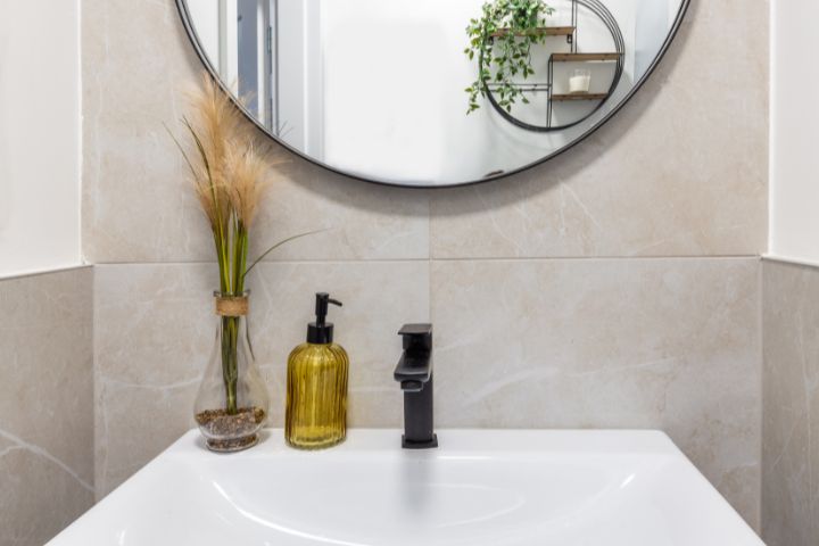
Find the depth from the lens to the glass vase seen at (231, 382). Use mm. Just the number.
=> 1071
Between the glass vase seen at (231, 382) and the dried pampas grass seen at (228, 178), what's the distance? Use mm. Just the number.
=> 242
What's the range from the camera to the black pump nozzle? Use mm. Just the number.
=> 1062
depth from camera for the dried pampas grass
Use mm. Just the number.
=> 1060
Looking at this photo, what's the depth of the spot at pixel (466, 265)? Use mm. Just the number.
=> 1128
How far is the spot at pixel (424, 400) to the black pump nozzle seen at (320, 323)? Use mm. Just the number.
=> 153
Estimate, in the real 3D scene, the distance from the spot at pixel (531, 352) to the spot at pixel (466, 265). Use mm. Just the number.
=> 135
